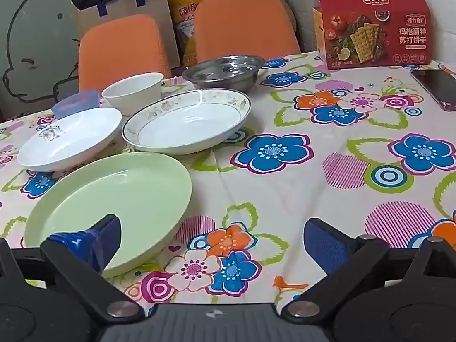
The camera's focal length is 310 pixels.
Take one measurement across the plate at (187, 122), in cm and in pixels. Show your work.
Actual size ≈ 16.9 cm
Edge pixels: (123, 137), (251, 108)
Apparent size = sqrt((251 - 123)^2 + (137 - 108)^2) = 131 px
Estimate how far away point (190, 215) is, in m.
0.277
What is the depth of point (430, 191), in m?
0.232
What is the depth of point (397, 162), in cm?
27.9
